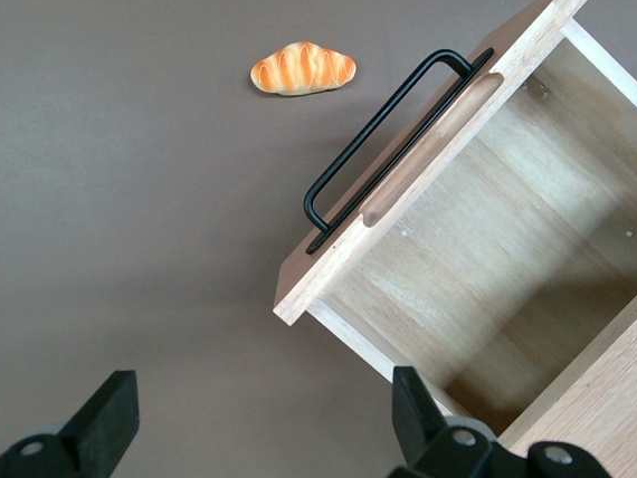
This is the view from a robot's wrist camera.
Looking down the gripper's axis, the fingertips are behind the drawer @ (471, 245) by 23.7 centimetres.
Looking down the gripper's axis, the fingertips are behind the small orange-striped bread roll @ (303, 67) by 40.8 centimetres.
Centering the claw on the small orange-striped bread roll @ (303, 67) means moving it 2.5 centimetres right and 17.2 centimetres up.
